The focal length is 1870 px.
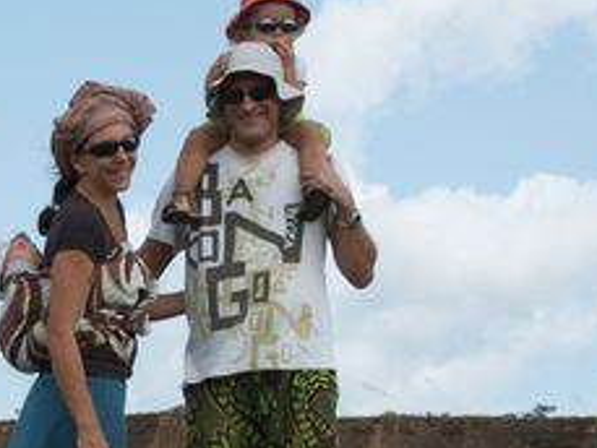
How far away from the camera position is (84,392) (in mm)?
4410

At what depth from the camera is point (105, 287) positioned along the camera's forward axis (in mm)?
4533

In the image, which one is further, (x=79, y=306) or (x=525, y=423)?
(x=525, y=423)

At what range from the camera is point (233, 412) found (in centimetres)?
471

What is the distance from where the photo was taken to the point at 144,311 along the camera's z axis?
4648 mm

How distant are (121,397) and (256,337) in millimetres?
371

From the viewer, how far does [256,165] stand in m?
4.84

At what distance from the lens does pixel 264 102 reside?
15.9 feet

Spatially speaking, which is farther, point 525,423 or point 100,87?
point 525,423

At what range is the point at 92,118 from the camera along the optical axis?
4.61m

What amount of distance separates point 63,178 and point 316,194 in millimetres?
642

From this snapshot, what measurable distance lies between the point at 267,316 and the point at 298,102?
61 cm

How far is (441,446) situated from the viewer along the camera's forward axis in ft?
23.6

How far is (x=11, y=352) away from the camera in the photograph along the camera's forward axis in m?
4.60

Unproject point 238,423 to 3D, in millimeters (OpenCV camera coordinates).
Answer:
(-150, 503, 4709)

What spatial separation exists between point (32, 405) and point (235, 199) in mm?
748

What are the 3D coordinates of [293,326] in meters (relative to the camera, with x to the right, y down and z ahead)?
(-0.01, 0.26, 4.68)

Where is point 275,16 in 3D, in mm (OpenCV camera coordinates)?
(-64, -550, 5018)

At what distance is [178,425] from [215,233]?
3.01 meters

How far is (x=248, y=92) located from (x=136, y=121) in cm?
31
